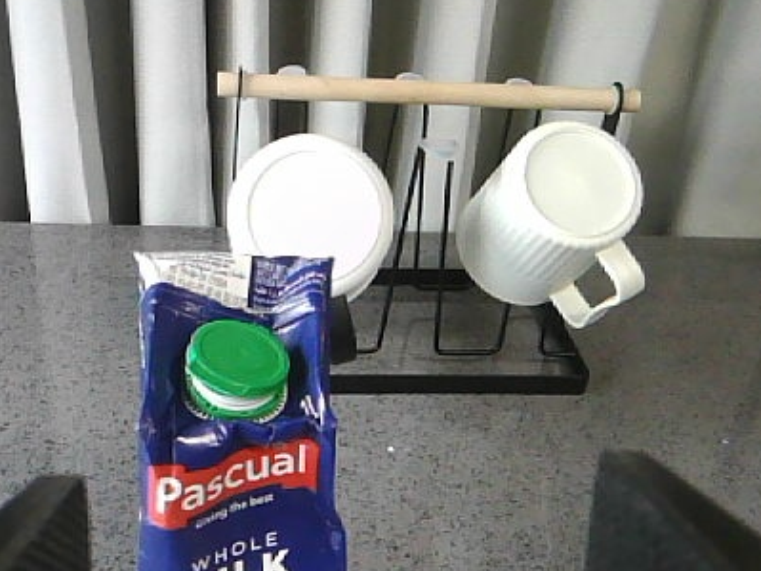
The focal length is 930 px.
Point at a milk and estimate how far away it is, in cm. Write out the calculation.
Position in the image: (239, 537)
Edge pixels: (140, 517), (340, 520)
Span in the image = √((340 − 140)² + (520 − 517)²) = 200 px
Real span ≈ 6.1 cm
Depth = focal length × real span ÷ span in the image = 930 × 6.1 ÷ 200 = 28.4 cm
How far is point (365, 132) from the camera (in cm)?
71.5
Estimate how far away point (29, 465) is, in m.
0.495
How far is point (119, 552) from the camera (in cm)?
45.1
